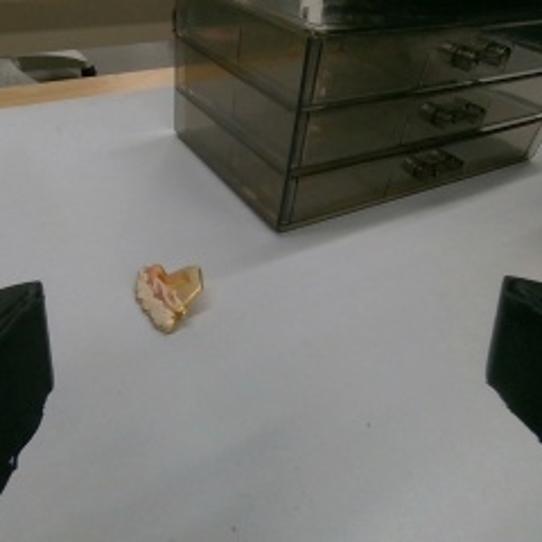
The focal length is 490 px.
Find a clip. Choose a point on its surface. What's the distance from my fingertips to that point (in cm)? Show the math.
Where the fingertips would meet: at (258, 303), depth ~ 11.4 cm
Clip: at (170, 296), depth ~ 22.2 cm
Forward = object depth - fingertip depth = 22.2 - 11.4 = 10.8 cm
Right of the fingertips ~ -3.1 cm
Down from the fingertips ~ 0.4 cm
Total distance = sqrt(forward**2 + right**2 + down**2) = sqrt(10.8**2 + (-3.1)**2 + 0.4**2) = 11.2 cm
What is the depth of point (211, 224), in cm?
27.8
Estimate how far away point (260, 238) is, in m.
0.272
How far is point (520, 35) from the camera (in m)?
0.278
